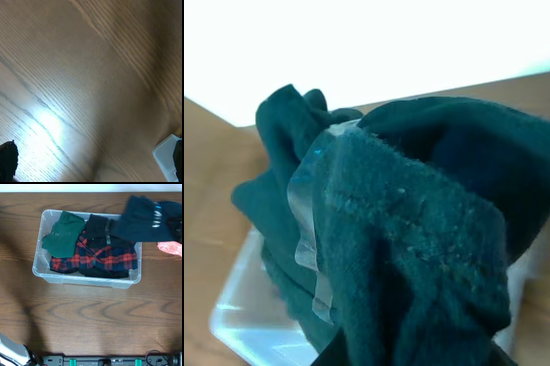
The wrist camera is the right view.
- Straight-line distance, the dark teal garment at (418, 254) to the container at (234, 305)? I need it in mm.
- About 478 millimeters.
- Is the dark teal garment at (418, 254) farther from the camera than the container at (234, 305), or is it the other way around?
- The container.
- Which is more close to camera, the spot at (302, 30) or the spot at (226, 214)?
- The spot at (302, 30).
- Check: the spot at (400, 264) nearer than 100 millimeters to camera? (yes/no)
- Yes.
